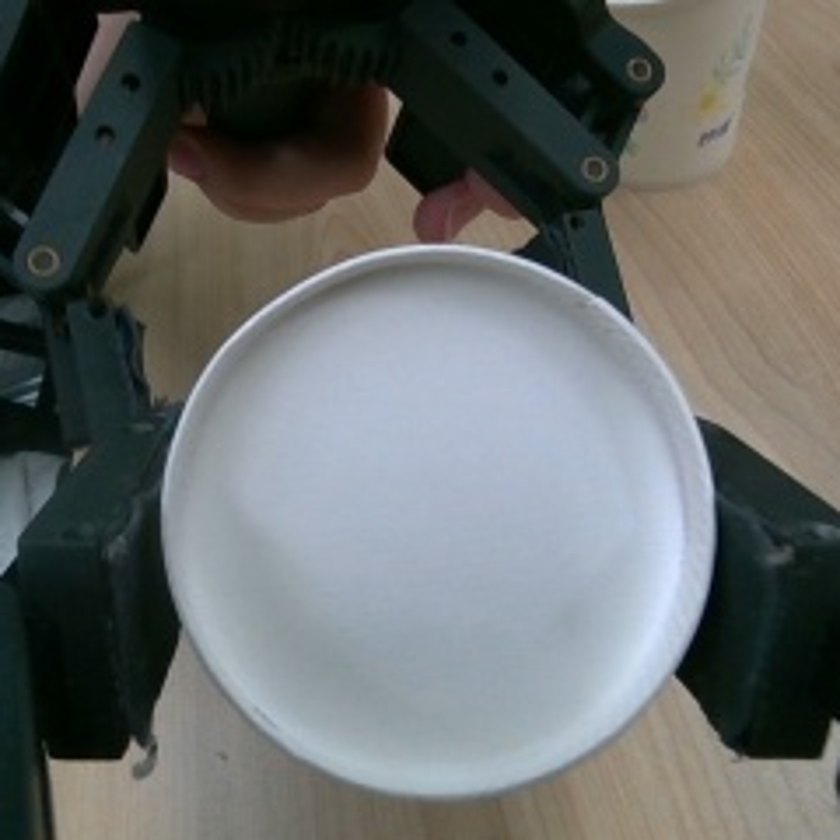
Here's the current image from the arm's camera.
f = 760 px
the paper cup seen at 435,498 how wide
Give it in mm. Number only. 55
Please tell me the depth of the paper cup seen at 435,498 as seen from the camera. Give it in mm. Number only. 78
